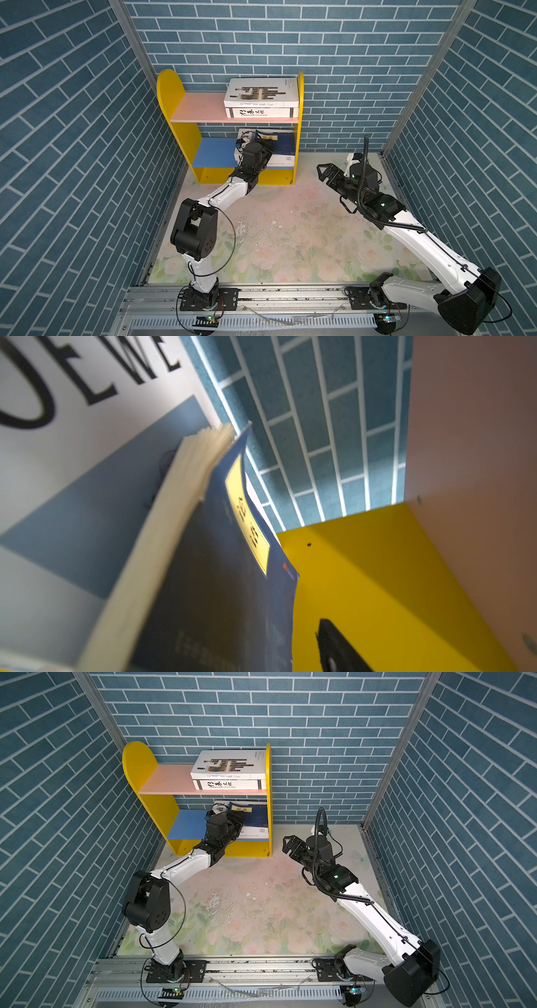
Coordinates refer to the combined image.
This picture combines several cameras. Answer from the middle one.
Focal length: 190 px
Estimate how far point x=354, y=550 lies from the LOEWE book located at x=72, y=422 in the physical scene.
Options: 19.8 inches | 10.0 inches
10.0 inches
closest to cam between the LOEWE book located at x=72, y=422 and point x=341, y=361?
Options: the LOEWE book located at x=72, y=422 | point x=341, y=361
the LOEWE book located at x=72, y=422
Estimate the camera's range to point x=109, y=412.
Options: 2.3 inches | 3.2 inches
3.2 inches
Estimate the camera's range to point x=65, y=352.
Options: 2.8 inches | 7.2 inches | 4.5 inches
2.8 inches
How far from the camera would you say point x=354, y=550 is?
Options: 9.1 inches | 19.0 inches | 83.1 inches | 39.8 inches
9.1 inches
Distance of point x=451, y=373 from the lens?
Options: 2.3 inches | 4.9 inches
4.9 inches
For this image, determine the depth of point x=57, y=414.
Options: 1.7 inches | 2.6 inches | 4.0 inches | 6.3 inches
2.6 inches
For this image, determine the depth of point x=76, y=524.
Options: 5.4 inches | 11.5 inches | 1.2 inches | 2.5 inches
2.5 inches
